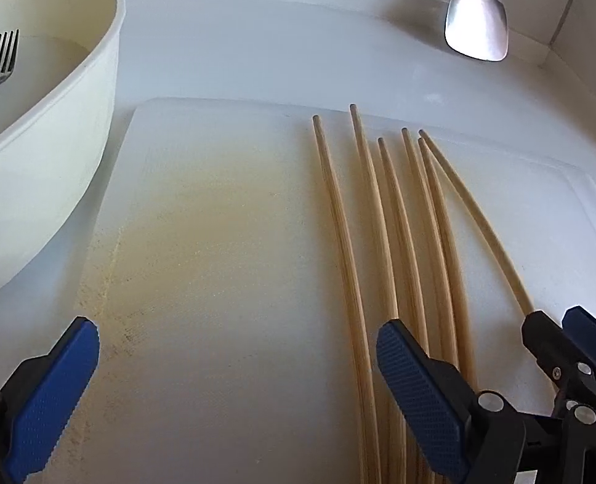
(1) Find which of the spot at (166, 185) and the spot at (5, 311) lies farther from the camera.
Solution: spot at (166, 185)
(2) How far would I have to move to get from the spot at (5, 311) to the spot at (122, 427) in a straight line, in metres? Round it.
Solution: 0.07
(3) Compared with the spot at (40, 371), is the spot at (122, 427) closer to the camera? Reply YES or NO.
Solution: NO
